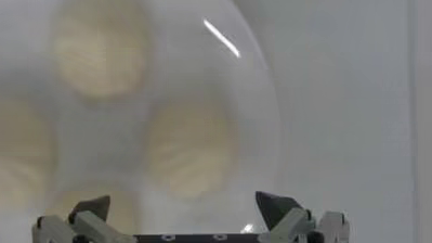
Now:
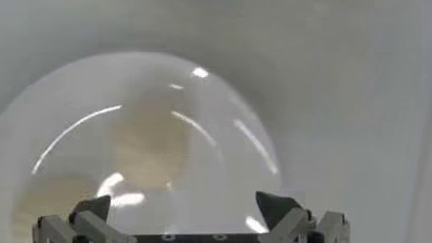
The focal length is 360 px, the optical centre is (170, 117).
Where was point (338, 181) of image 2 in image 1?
[325, 74]
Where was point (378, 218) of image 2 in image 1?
[373, 112]
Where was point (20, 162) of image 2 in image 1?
out of view
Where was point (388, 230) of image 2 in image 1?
[385, 125]
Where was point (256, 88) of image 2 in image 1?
out of view
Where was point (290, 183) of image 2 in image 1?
[275, 80]
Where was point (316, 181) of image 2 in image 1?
[303, 76]
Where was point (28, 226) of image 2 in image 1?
out of view
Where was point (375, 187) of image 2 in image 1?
[364, 78]
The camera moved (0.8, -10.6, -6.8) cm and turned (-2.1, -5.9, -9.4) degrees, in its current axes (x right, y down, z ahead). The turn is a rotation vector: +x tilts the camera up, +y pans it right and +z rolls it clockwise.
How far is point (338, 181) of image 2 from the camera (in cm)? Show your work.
Match in image 1: (325, 74)
Lens distortion: small
Corrected for the turn = (325, 74) rotated by (2.1, 5.9, 9.4) degrees = (378, 89)
Parallax in y = 89 − 181 = -92 px
Pixels from centre = 89 − 117 = -28 px
Depth = (focal length × move down − pixels from centre × move ahead) / parallax = (360 × (-10.6) − (-28) × (-6.8)) / (-92) = (-3816 − 190.4) / (-92) = -4006.4 / (-92) = 43.5 cm
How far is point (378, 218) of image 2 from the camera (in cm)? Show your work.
Match in image 1: (373, 112)
Lens distortion: small
Corrected for the turn = (373, 112) rotated by (2.1, 5.9, 9.4) degrees = (424, 137)
Parallax in y = 137 − 218 = -81 px
Pixels from centre = 137 − 117 = 20 px
Depth = (focal length × move down − pixels from centre × move ahead) / parallax = (360 × (-10.6) − 20 × (-6.8)) / (-81) = (-3816 − (-136)) / (-81) = -3680 / (-81) = 45.4 cm
